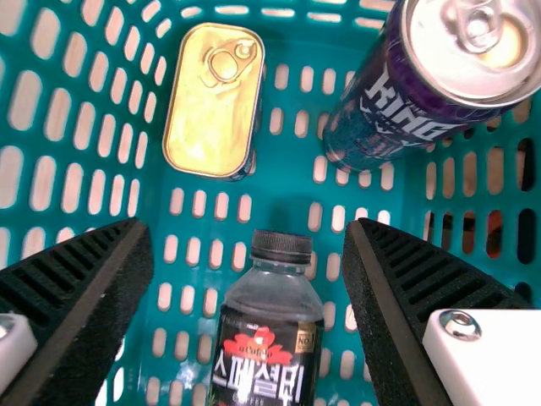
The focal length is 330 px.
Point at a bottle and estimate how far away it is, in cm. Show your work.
Pixel: (267, 353)
Opposite edges: (220, 315), (322, 330)
Apparent size = sqrt((322 - 220)^2 + (330 - 315)^2) = 103 px
True size ≈ 6.1 cm
Depth = focal length * true size / apparent size = 330 * 6.1 / 103 = 19.5 cm
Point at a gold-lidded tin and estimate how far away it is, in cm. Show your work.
Pixel: (215, 109)
Opposite edges: (204, 175), (227, 25)
Apparent size = sqrt((227 - 204)^2 + (175 - 25)^2) = 152 px
True size ≈ 10.1 cm
Depth = focal length * true size / apparent size = 330 * 10.1 / 152 = 21.9 cm
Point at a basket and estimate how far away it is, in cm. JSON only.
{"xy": [87, 65], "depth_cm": 17.3}
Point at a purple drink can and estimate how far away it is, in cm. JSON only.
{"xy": [450, 63], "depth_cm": 11.2}
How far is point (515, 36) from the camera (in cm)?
11.2
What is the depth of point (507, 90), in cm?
11.1
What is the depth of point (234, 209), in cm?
25.9
